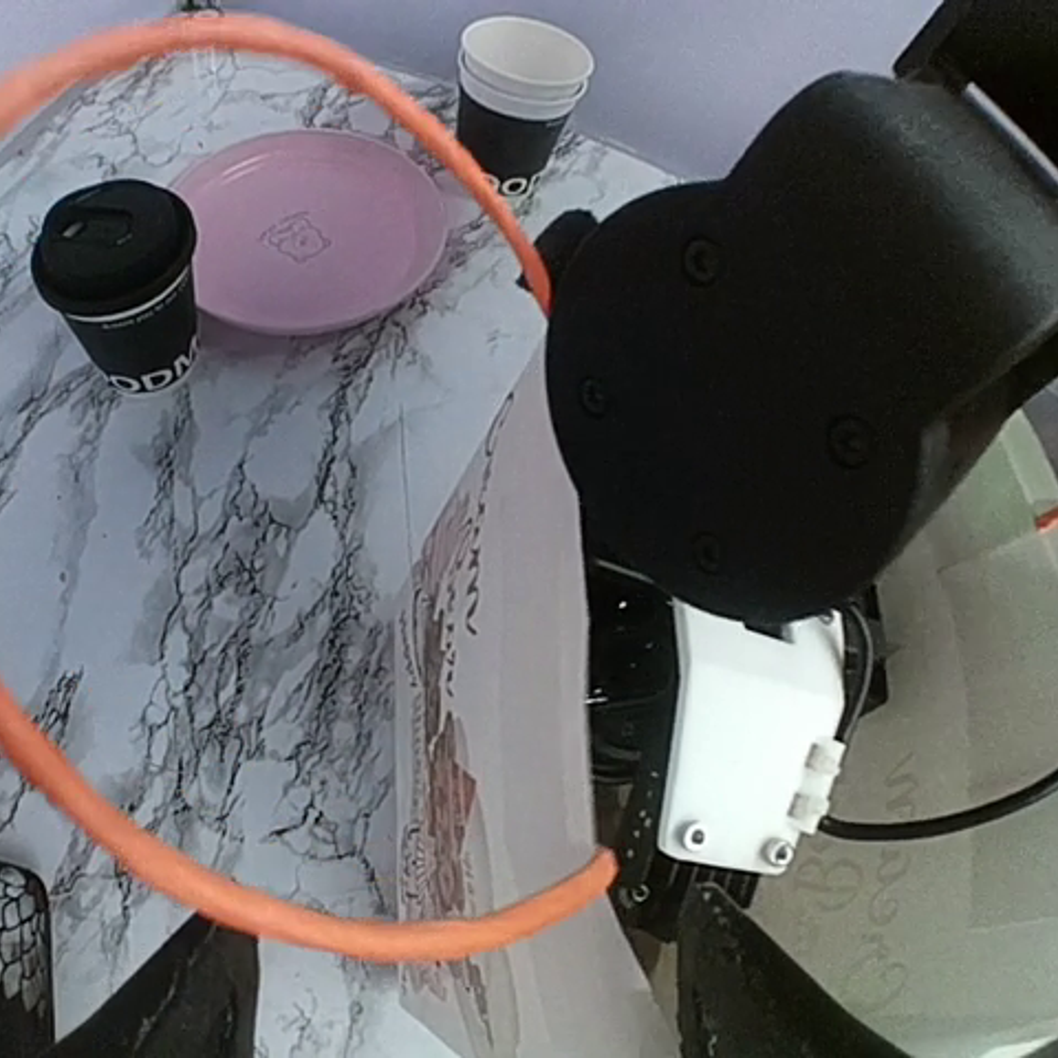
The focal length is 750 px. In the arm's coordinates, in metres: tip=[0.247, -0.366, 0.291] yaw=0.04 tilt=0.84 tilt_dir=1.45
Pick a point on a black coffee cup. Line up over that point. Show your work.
Black coffee cup: pixel (115, 247)
Where the gripper would land: (377, 864)
Offset right in the image ≈ -0.142 m
Offset up in the image ≈ 0.272 m
Image right, in the arm's axes = (cos(yaw), sin(yaw)) = (cos(0.04), sin(0.04)) = (0.999, 0.040)
Image up, in the arm's axes = (-sin(yaw), cos(yaw)) = (-0.040, 0.999)
Move = offset right · image right + offset up · image up = -0.142 · (0.999, 0.040) + 0.272 · (-0.040, 0.999) = (-0.153, 0.266) m
New position = tip + move = (0.247, -0.366) + (-0.153, 0.266) = (0.094, -0.100) m
Distance to move = √((-0.153)² + 0.266²) = 0.307 m
Lined up already (within 0.02 m)? 0.307 ≥ 0.02, so no
